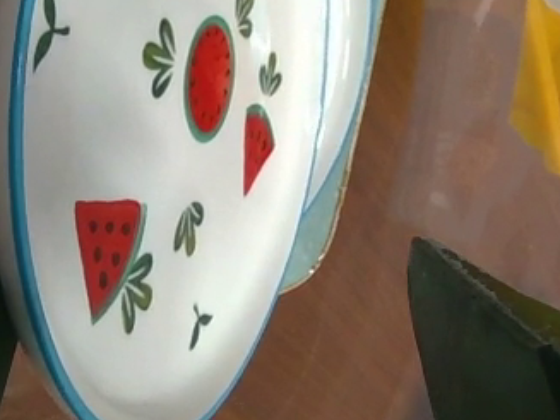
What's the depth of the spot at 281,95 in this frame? ~254 millimetres
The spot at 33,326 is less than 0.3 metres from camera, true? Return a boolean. true
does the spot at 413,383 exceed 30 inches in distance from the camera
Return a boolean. false
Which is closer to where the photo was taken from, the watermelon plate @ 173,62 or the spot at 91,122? the spot at 91,122
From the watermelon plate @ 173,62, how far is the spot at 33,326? ~78 millimetres
